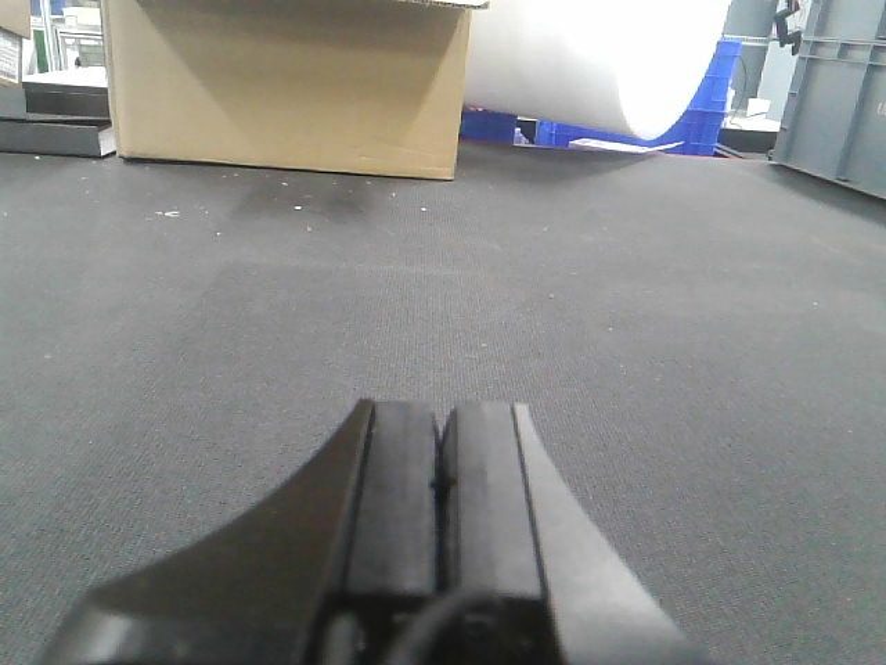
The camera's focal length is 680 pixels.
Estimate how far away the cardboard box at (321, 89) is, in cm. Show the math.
Real size ~ 44.0 cm
Edge pixels: (111, 89), (463, 89)
Size in the image = 463 - 111 = 352 px
Depth = focal length * real size / size in the image = 680 * 44.0 / 352 = 85.0 cm
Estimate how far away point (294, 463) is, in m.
0.331
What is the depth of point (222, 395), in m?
0.385
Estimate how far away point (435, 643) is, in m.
0.069
